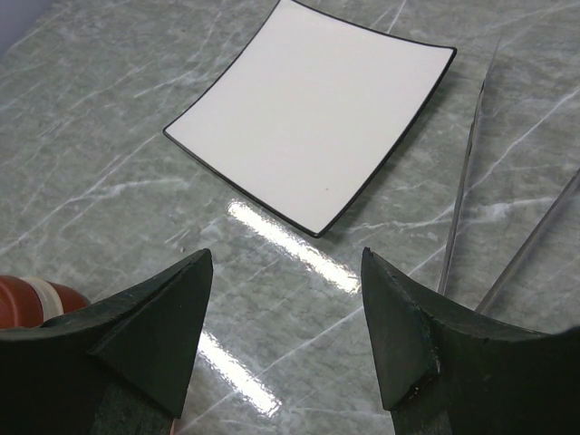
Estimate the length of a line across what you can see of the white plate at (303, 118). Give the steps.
Physical size ≈ 21.0 cm
Edges: (240, 190), (362, 28)
Apparent size = √((362 − 240)² + (190 − 28)²) = 203 px
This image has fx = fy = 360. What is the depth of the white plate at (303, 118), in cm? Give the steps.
Depth = focal length × physical size ÷ apparent size = 360 × 21.0 ÷ 203 = 37.2 cm
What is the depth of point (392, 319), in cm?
9.7
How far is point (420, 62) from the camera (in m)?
0.33
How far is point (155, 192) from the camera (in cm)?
38.3
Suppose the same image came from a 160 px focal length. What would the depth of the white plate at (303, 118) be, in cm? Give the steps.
Depth = focal length × physical size ÷ apparent size = 160 × 21.0 ÷ 203 = 16.6 cm
